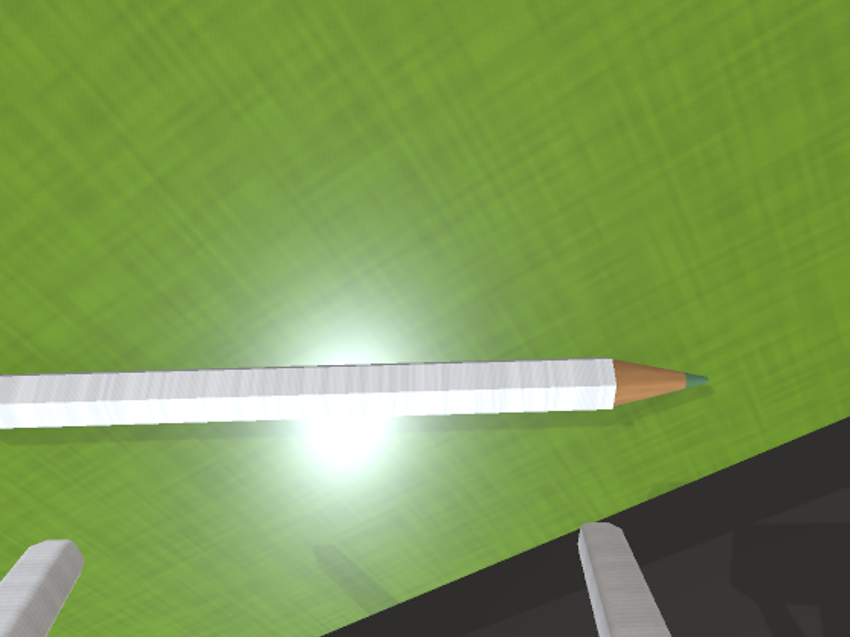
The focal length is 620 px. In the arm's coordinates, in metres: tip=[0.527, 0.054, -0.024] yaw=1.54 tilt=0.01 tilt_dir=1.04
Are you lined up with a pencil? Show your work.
Pencil: at (313, 391)
Spot straight below the gripper: (355, 400)
Gap right in the picture ≈ -0.005 m
Gap up in the picture ≈ 0.010 m
Picture right, in the arm's axes = (cos(yaw), sin(yaw)) = (cos(1.54), sin(1.54)) = (0.031, 1.000)
Picture up, in the arm's axes = (-sin(yaw), cos(yaw)) = (-1.000, 0.031)
Move = gap right * picture right + gap up * picture up = -0.005 * (0.031, 1.000) + 0.010 * (-1.000, 0.031) = (-0.010, -0.005) m
Goal = tip + move = (0.527, 0.054) + (-0.010, -0.005) = (0.517, 0.049) m
Length of the move = sqrt((-0.010)^2 + (-0.005)^2) = 0.011 m
Lined up (within 0.02 m)? 0.011 < 0.02, so yes
